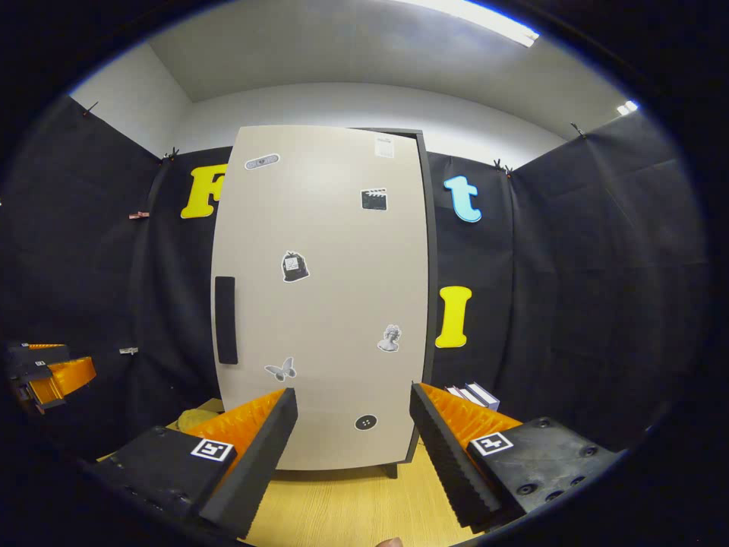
How far is the smooth cabinet door @ (321, 304) from the spot at pixel (153, 341) in cm? Round it. Answer in a sentence.
=> A string stretched from the smooth cabinet door @ (321, 304) to the spot at pixel (153, 341) would measure 93 centimeters.
distance from camera to the smooth cabinet door @ (321, 304) in cm? Round it. Answer in a sentence.
=> Judging by eye, the smooth cabinet door @ (321, 304) is 36 centimeters from the camera.
quick q: the spot at pixel (457, 155) under 45 centimeters from the cam?
=> no
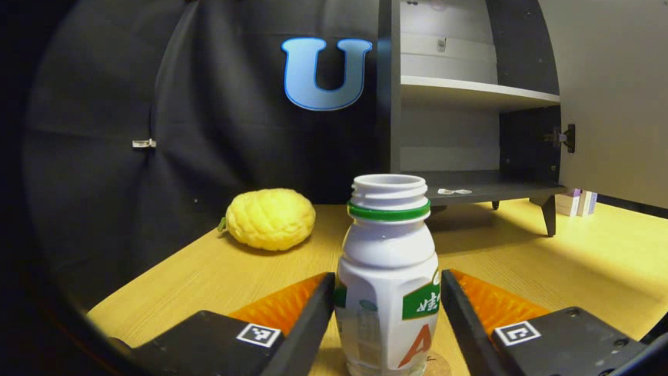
How far is the spot at pixel (274, 241) from the yellow bumpy fruit @ (269, 219) in cm? Round it. Answer in a sentence.
=> A string stretched from the spot at pixel (274, 241) to the yellow bumpy fruit @ (269, 219) would measure 5 centimeters.
distance from camera to the bottle @ (388, 286) in cm? Round it. Answer in a sentence.
=> Judging by eye, the bottle @ (388, 286) is 10 centimeters from the camera.
quick q: the cabinet @ (465, 71) under 20 centimeters from the cam?
=> no
